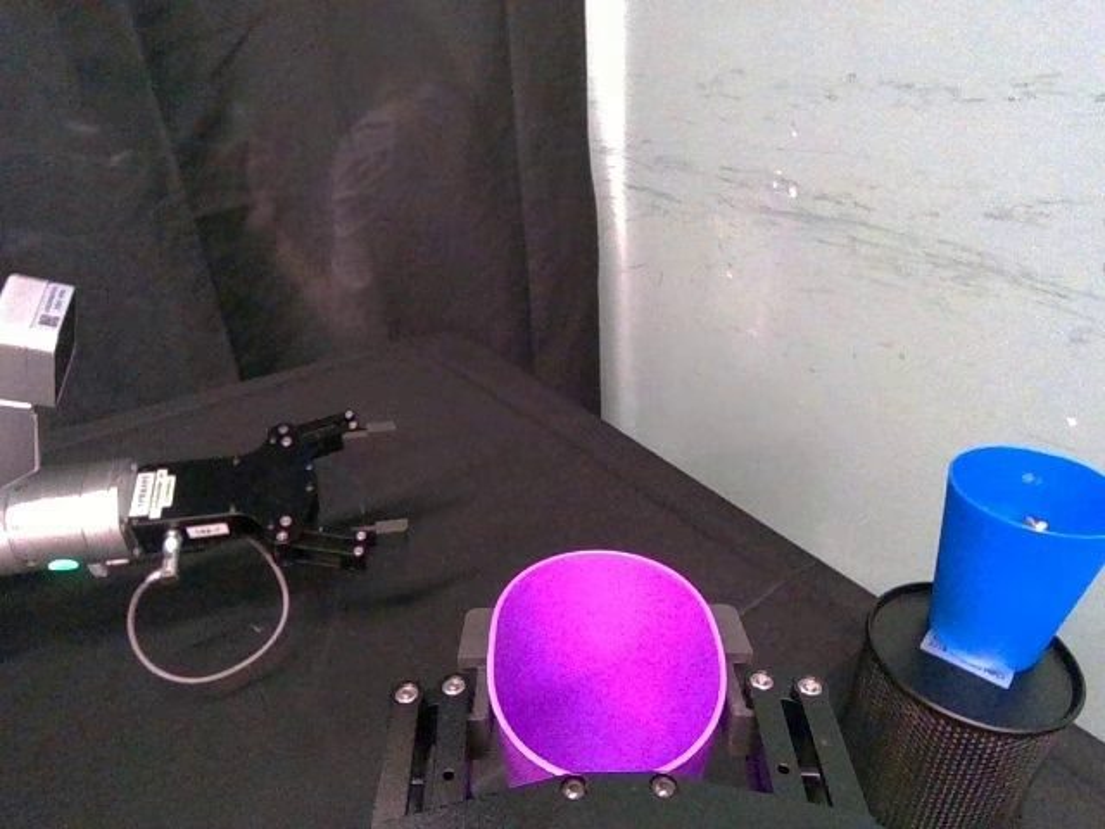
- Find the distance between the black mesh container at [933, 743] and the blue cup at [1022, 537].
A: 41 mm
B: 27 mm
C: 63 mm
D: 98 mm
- D
